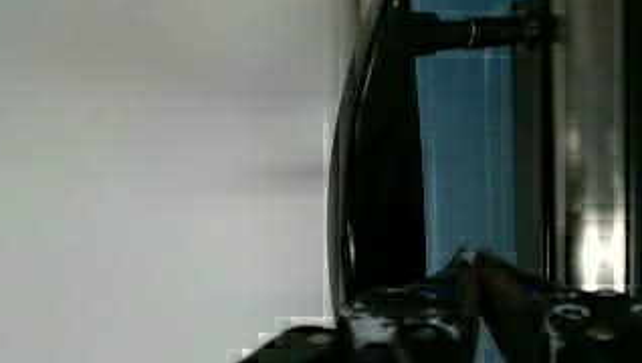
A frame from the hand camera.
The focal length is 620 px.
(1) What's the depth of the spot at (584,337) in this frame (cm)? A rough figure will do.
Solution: 11
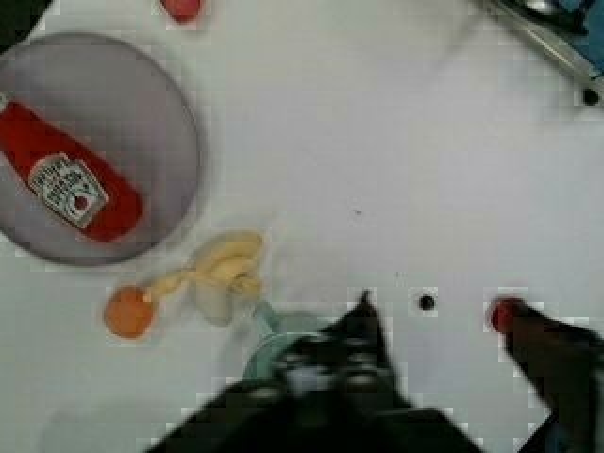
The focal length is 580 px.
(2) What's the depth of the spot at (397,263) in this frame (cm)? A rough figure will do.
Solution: 63
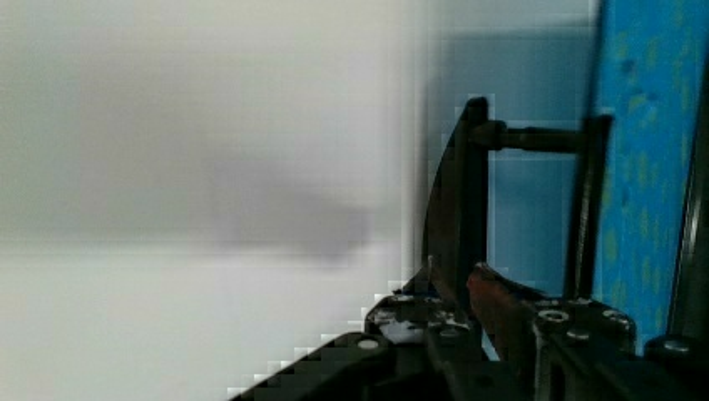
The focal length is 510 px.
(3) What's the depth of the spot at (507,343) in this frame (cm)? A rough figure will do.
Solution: 14
